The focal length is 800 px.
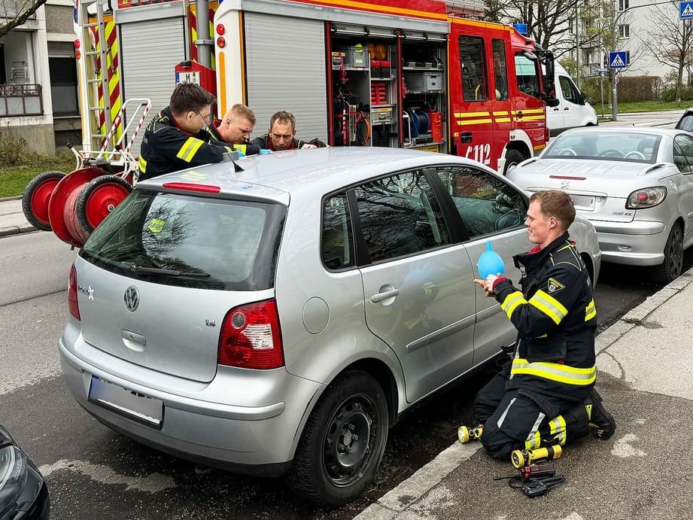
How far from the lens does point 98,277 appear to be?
3798 mm

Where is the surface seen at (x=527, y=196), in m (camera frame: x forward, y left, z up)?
(5.28, -1.20, 0.42)

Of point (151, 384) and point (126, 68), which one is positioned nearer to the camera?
point (151, 384)

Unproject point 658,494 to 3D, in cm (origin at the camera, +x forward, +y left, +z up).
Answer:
(356, -140, -105)

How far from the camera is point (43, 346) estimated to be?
6.28 metres

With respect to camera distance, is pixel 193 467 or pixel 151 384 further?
pixel 193 467

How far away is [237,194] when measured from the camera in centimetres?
365

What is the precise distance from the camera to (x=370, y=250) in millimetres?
3841

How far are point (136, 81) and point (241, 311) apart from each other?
21.9ft

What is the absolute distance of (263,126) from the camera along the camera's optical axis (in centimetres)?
841

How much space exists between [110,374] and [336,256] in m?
1.17

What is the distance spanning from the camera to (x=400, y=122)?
1039 centimetres

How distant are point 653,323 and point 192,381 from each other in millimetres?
4176

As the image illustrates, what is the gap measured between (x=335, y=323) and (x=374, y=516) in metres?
0.84

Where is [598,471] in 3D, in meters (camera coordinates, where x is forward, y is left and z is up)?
(3.79, -1.20, -1.00)

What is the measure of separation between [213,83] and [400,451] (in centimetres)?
511

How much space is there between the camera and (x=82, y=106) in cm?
981

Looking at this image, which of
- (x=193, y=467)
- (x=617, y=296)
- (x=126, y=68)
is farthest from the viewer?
(x=126, y=68)

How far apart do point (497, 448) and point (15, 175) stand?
1654 centimetres

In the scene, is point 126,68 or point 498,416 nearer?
point 498,416

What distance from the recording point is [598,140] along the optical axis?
29.5ft

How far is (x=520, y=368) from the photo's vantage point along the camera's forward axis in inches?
158

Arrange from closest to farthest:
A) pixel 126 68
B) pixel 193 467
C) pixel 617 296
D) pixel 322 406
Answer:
pixel 322 406
pixel 193 467
pixel 617 296
pixel 126 68
